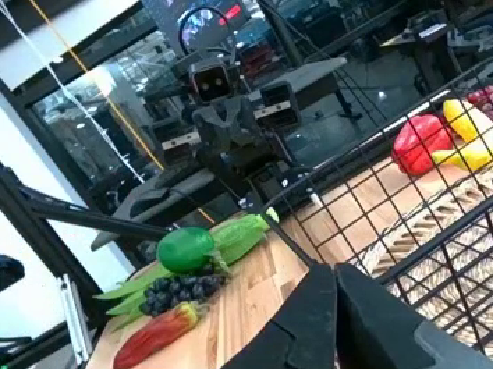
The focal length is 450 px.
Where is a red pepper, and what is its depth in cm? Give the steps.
Pixel: (173, 323)
Edge pixels: (113, 362), (198, 307)
Span in pixels = sqrt((198 - 113)^2 + (362 - 307)^2) = 101 px
True span ≈ 13.0 cm
Distance from the camera = focal length * true span / span in pixels = 450 * 13.0 / 101 = 57.9 cm
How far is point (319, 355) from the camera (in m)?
0.063
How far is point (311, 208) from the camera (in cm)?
73.3
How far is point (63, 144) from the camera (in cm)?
363.4
